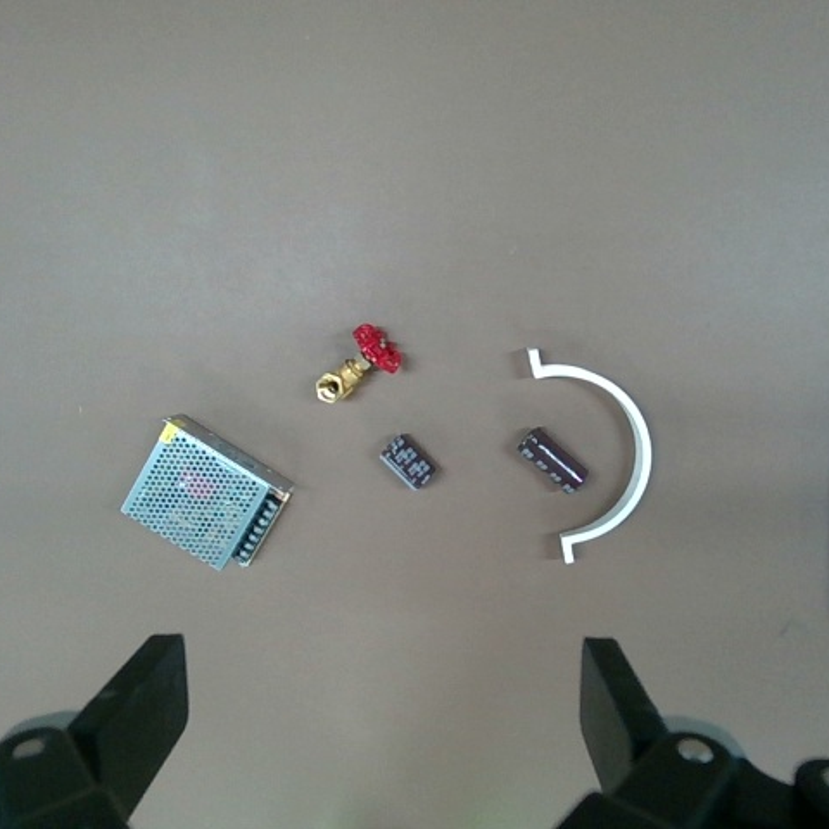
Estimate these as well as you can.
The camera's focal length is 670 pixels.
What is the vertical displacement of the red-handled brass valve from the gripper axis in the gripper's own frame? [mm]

Up 85 mm.

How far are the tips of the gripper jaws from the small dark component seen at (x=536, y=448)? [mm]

447 mm.

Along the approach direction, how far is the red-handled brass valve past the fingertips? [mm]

420 mm.

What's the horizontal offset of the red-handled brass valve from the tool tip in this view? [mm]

Left 30 mm.

